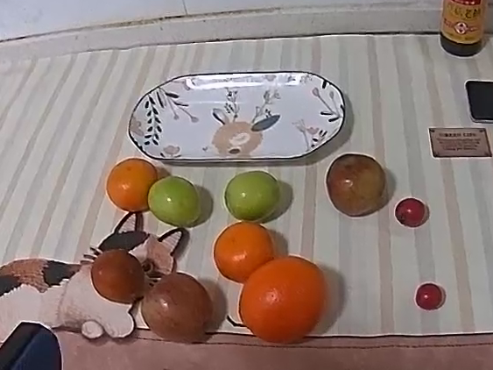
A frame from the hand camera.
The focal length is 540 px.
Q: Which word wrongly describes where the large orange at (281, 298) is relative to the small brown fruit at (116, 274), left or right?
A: left
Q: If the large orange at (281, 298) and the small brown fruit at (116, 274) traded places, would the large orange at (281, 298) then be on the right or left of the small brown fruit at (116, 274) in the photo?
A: left
